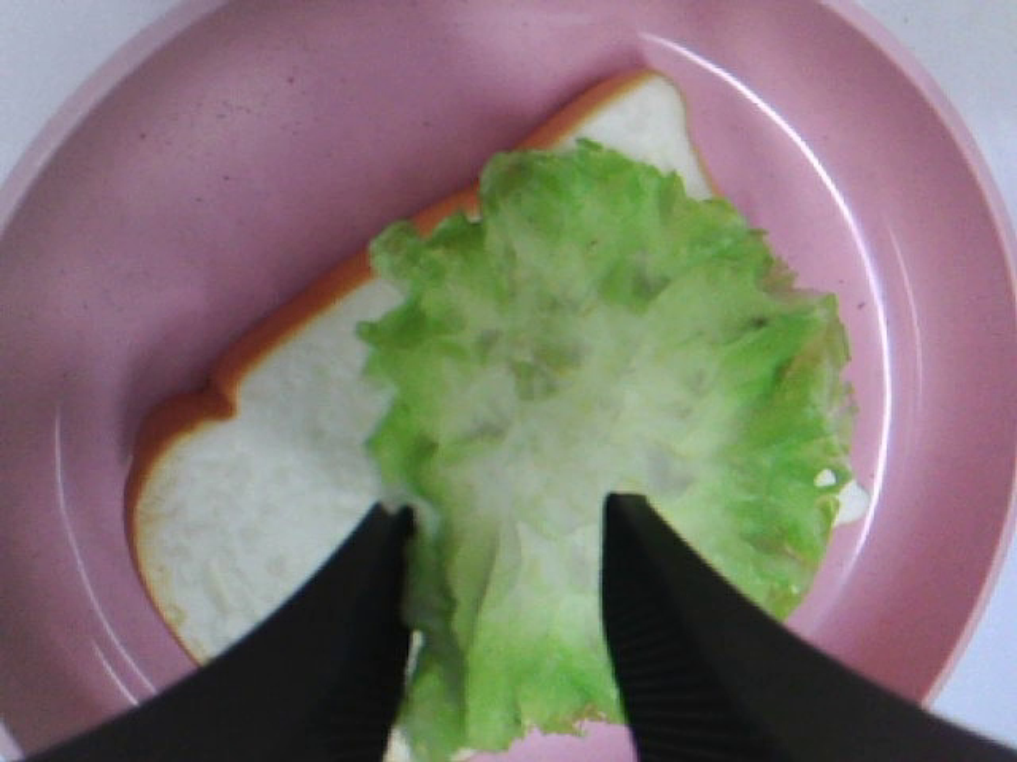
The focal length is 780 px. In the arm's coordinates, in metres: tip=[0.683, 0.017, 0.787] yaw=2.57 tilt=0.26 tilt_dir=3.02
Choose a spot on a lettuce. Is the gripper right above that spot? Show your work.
Lettuce: pixel (598, 337)
Where the gripper would land: (505, 552)
Gap right in the picture: about 0.014 m
Gap up in the picture: about 0.034 m
Picture right, in the arm's axes = (cos(yaw), sin(yaw)) = (cos(2.57), sin(2.57)) = (-0.841, 0.541)
Picture up, in the arm's axes = (-sin(yaw), cos(yaw)) = (-0.541, -0.841)
Move = gap right * picture right + gap up * picture up = 0.014 * (-0.841, 0.541) + 0.034 * (-0.541, -0.841) = (-0.030, -0.021) m
Goal = tip + move = (0.683, 0.017) + (-0.030, -0.021) = (0.653, -0.004) m
Distance to move = sqrt((-0.030)^2 + (-0.021)^2) = 0.037 m
Lined up (within 0.02 m)? 0.037 >= 0.02, so no
